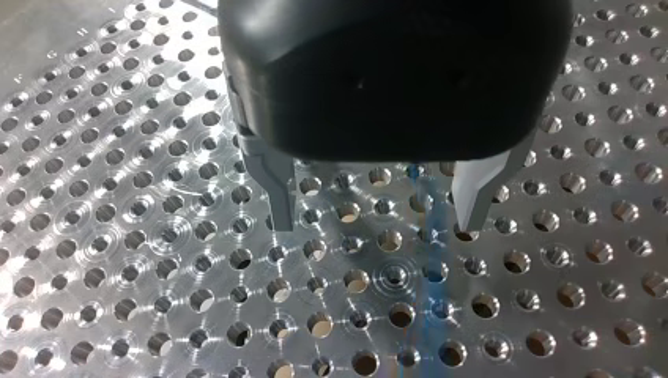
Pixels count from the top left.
**Question:** What's the distance from my viewpoint to the surface at column 619, row 30?
1. 215 mm
2. 435 mm
**Answer:** 1.

**Question:** What's the distance from my viewpoint to the surface at column 397, row 186?
1. 189 mm
2. 132 mm
**Answer:** 1.

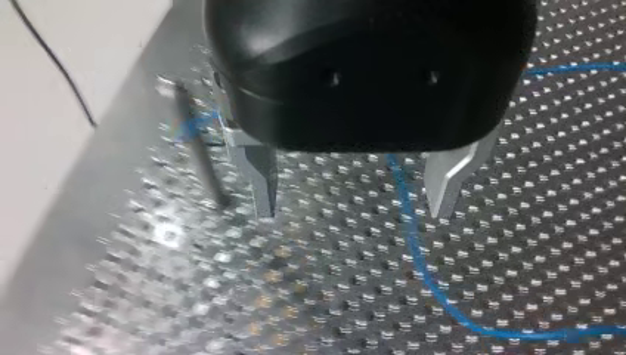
**Question:** What's the distance from my viewpoint to the surface at column 545, row 98?
1. 726 mm
2. 410 mm
**Answer:** 2.

**Question:** What's the distance from my viewpoint to the surface at column 598, row 265?
1. 565 mm
2. 362 mm
**Answer:** 2.

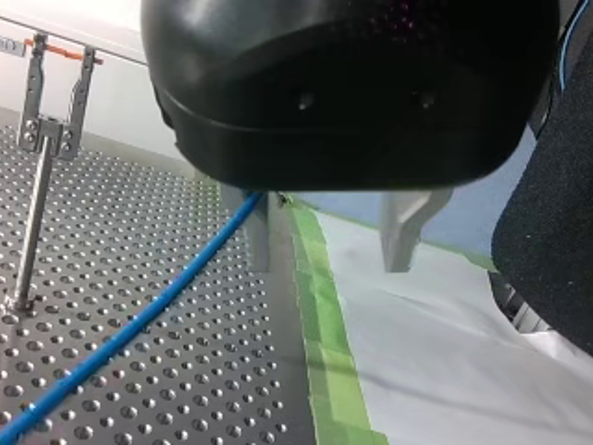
**Question:** What's the distance from my viewpoint to the surface at column 497, row 330?
1. 1290 mm
2. 662 mm
3. 2513 mm
4. 4894 mm
**Answer:** 2.

**Question:** What's the distance from my viewpoint to the surface at column 278, row 397?
1. 204 mm
2. 362 mm
**Answer:** 2.

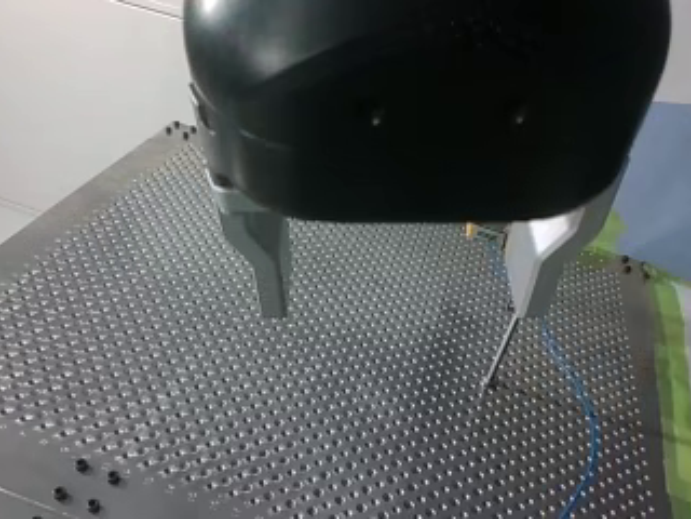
**Question:** What's the distance from my viewpoint to the surface at column 14, row 65?
1. 17225 mm
2. 3667 mm
3. 7948 mm
4. 1692 mm
**Answer:** 4.

**Question:** What's the distance from my viewpoint to the surface at column 489, row 347?
1. 1256 mm
2. 506 mm
3. 797 mm
**Answer:** 3.

